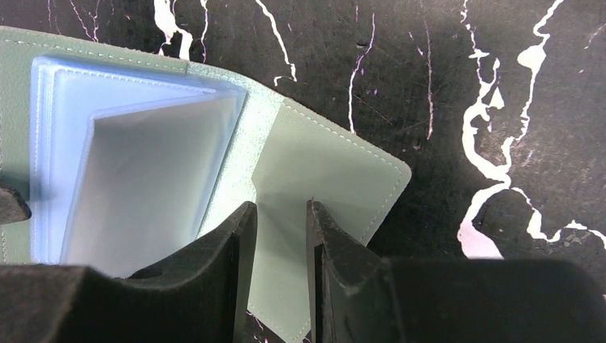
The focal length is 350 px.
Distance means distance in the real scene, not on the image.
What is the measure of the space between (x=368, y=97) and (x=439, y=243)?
2.51 inches

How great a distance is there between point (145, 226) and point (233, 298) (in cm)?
7.7

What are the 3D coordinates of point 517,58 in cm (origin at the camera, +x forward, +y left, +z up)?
(11.0, -6.7, 3.5)

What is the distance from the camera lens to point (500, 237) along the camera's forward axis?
13.0 centimetres

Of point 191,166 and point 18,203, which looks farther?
point 191,166

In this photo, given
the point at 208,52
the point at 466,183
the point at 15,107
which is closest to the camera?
the point at 15,107

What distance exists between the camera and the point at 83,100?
0.366 feet

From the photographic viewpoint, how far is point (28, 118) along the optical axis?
109 mm

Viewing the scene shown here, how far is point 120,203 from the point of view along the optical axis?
0.137 m

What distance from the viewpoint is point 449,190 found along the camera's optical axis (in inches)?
5.17

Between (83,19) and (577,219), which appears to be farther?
(83,19)

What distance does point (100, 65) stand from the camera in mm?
111

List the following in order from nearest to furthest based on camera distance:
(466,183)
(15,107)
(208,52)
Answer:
(15,107) < (466,183) < (208,52)

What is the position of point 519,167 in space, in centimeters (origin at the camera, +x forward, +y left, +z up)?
(12.0, -7.4, 0.1)

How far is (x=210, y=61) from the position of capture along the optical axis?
15.0 centimetres

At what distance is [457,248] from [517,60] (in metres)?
0.071

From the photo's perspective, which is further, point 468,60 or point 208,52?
point 208,52

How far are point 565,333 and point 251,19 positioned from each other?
5.38 inches

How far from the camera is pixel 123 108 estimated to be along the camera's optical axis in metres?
0.119

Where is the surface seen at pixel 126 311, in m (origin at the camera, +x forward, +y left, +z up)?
(0.042, 0.021, -0.017)

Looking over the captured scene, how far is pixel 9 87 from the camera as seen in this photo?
0.102 meters

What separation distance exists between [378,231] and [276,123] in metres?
0.062

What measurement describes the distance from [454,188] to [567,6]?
6.5cm
